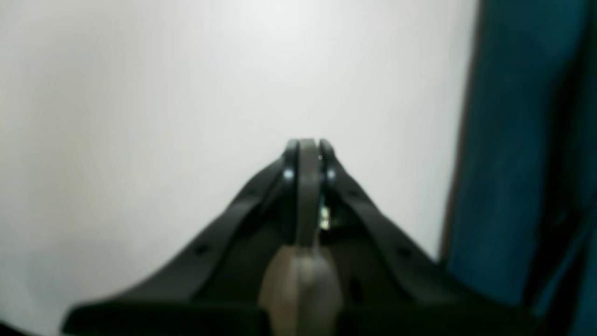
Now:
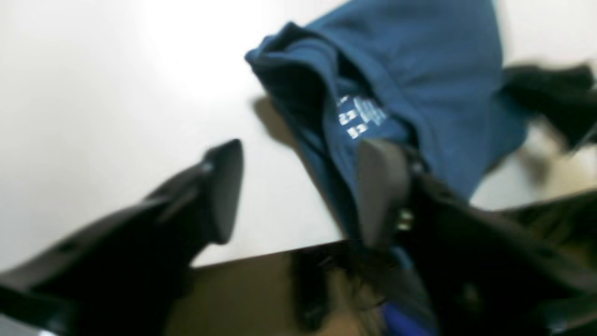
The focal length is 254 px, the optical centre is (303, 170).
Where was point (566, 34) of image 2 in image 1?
out of view
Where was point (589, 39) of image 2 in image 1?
out of view
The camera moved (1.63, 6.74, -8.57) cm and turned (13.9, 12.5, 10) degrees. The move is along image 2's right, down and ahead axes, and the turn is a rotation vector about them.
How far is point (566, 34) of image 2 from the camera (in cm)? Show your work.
Same point in image 1: out of view, so can't triangulate
Depth ≈ 28.6 cm
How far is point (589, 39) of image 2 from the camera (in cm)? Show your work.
Same point in image 1: out of view, so can't triangulate
Depth ≈ 29.7 cm
